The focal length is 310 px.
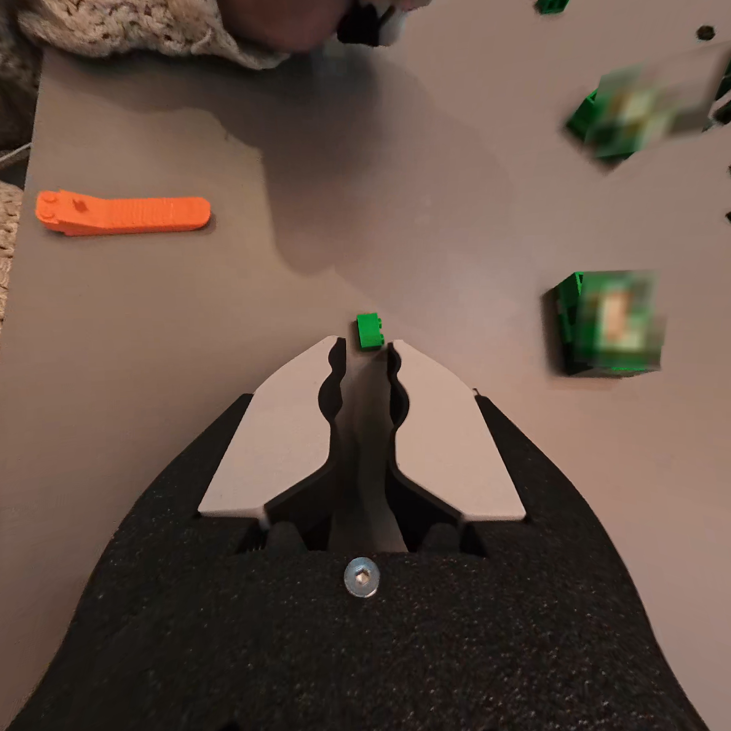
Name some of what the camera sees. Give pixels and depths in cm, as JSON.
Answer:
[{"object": "small green brick", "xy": [369, 331], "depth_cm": 14.2}, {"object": "orange brick separator", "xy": [122, 215], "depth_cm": 14.6}]

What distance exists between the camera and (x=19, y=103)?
8.57 inches

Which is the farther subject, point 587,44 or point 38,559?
point 587,44

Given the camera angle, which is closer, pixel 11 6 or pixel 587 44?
pixel 11 6

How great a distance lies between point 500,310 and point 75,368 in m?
0.202

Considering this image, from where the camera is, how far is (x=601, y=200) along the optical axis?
0.176 meters

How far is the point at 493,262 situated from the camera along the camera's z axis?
0.163 m

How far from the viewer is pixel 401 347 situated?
0.117 metres

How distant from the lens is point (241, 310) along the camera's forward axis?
0.147 m

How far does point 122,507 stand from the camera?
0.127m

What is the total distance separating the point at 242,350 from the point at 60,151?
0.464ft

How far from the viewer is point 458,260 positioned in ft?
0.531

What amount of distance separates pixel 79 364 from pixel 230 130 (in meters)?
0.141

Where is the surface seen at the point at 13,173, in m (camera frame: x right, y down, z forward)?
(-0.269, -0.147, 0.235)

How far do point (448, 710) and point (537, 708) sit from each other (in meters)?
0.011

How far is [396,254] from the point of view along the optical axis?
0.160 meters

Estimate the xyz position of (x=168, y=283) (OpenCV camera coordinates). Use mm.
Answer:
(-95, -40, 147)

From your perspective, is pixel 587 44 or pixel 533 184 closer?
pixel 533 184
